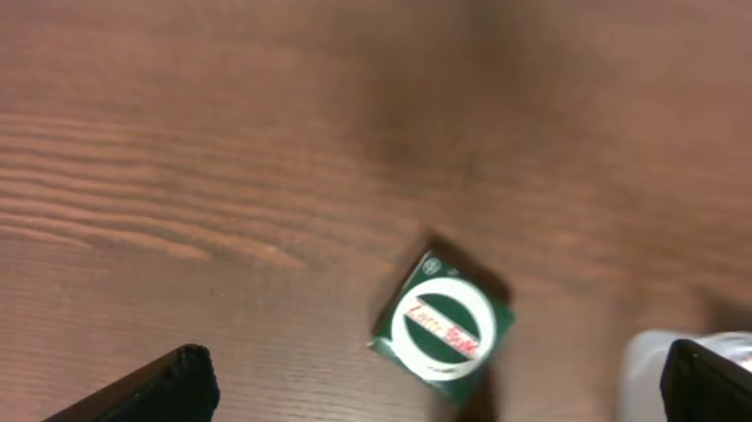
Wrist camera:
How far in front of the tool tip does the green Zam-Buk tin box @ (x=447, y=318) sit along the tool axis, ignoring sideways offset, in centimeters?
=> About 13.3 centimeters
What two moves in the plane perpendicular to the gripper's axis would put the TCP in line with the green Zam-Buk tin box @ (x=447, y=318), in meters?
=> 0.013 meters right, then 0.099 meters down
